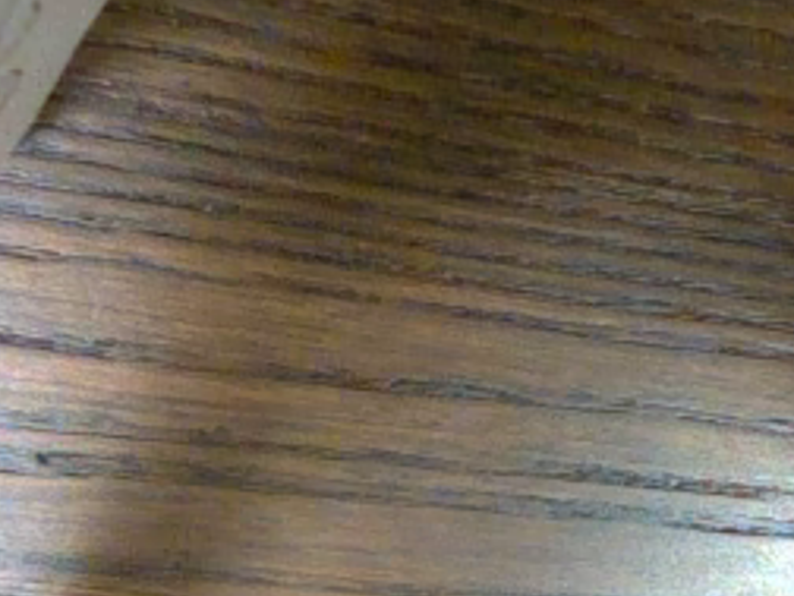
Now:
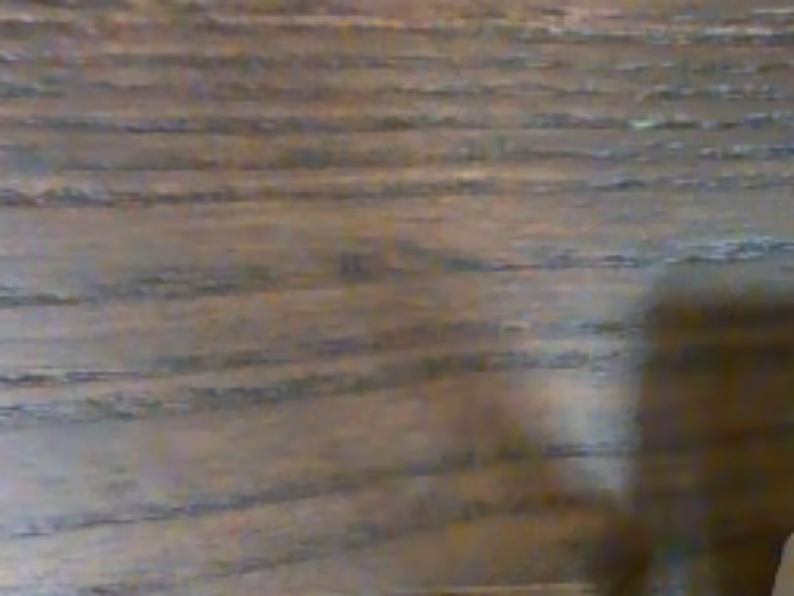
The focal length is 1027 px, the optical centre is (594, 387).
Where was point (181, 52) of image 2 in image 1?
out of view
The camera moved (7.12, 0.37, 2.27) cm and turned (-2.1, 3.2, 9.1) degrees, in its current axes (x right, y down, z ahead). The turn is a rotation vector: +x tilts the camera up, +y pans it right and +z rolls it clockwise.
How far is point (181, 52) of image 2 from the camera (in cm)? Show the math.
Same point in image 1: out of view, so can't triangulate
Depth ≈ 6.7 cm
